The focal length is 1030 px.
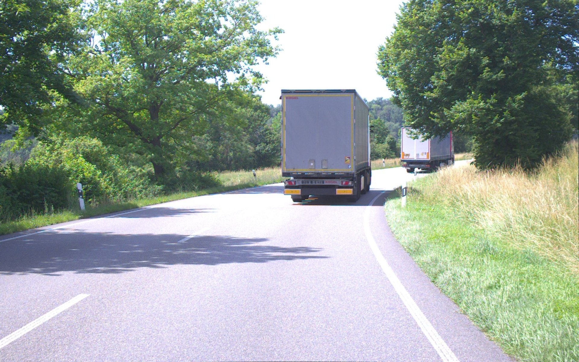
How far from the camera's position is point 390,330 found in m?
9.58

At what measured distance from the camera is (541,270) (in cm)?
1337

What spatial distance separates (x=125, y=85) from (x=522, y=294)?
141 ft

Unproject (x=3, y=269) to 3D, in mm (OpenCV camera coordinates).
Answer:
(-4087, 1318, 14845)

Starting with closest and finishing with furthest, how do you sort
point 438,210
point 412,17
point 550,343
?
point 550,343
point 438,210
point 412,17

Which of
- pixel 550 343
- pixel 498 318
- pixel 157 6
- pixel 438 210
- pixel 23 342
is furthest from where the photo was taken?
pixel 157 6

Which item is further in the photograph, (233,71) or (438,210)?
(233,71)

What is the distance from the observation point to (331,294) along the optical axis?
39.6 feet

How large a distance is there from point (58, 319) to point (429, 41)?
120 feet

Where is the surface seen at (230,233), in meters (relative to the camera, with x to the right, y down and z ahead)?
(-1.21, 1.19, 21.88)

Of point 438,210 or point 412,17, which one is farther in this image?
point 412,17

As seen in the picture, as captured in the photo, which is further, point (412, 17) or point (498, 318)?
point (412, 17)

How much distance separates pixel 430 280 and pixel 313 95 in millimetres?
21369

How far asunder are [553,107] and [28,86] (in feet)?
79.7

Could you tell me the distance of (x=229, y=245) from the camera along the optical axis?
19.1m

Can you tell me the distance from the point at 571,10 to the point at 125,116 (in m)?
24.2

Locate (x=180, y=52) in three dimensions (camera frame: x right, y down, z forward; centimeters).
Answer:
(-507, -588, 4887)

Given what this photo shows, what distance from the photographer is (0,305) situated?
36.5ft

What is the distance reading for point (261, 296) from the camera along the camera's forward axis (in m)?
11.8

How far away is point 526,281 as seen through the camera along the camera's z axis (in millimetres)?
11584

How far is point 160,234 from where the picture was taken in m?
21.8

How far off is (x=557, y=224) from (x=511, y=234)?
7.49ft

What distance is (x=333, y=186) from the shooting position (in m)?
37.7
